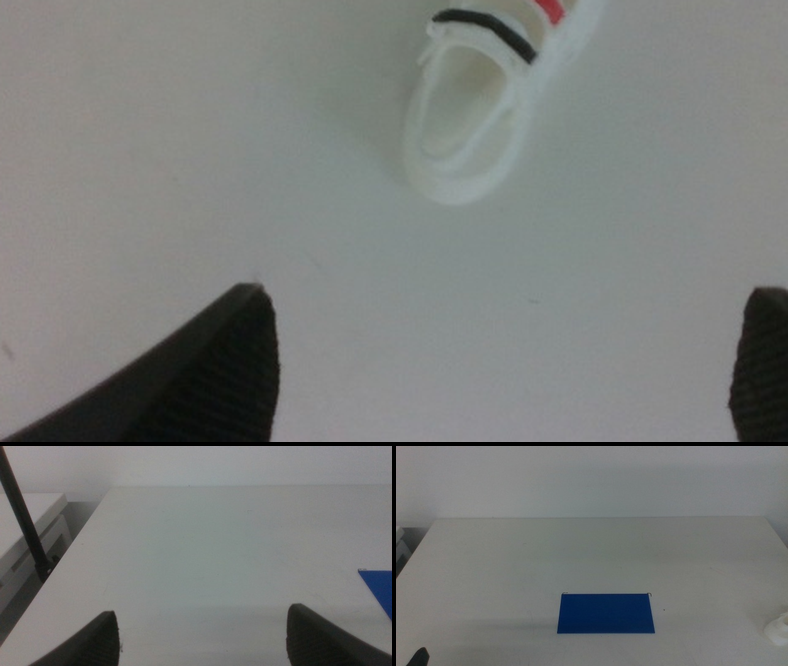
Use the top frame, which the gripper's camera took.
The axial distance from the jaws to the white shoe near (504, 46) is 0.156 meters.
